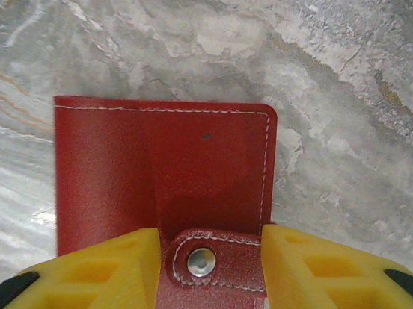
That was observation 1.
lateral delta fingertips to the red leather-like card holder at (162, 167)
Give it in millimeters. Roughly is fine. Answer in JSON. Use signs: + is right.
{"right_mm": -17}
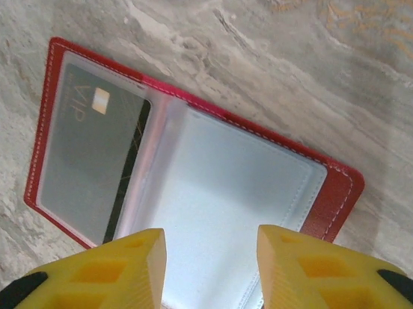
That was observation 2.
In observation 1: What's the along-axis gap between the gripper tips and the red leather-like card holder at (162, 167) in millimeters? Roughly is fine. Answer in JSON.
{"result_mm": 16}
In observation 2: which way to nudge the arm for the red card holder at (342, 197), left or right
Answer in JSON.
{"result": "right"}
